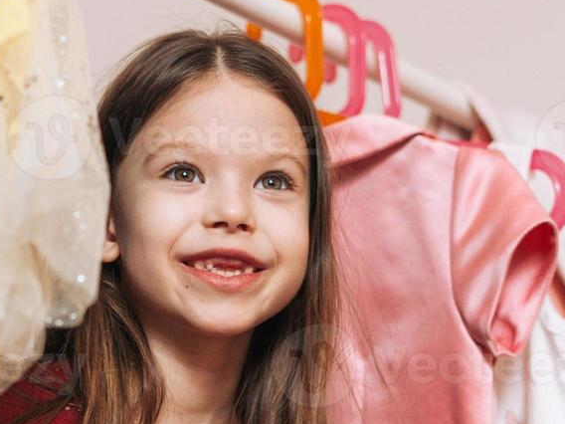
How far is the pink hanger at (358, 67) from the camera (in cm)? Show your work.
Edges: (336, 3), (355, 116)
Real size ~ 10.0 cm
Size in the image = sqrt((355 - 336)**2 + (116 - 3)**2) = 115 px
Focal length ~ 1240 px
Distance from the camera = focal length * real size / size in the image = 1240 * 10.0 / 115 = 107.8 cm
